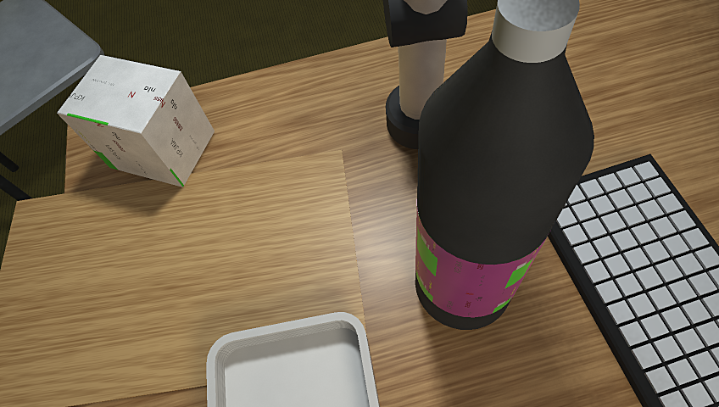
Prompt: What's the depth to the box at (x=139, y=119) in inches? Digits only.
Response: 18.1

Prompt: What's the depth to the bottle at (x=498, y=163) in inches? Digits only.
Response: 8.9

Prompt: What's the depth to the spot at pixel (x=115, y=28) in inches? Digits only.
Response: 78.8

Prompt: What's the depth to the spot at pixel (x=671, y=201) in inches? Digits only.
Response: 18.2

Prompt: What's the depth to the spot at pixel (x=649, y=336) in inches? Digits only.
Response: 16.1

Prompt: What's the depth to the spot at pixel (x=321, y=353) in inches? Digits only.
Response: 17.2

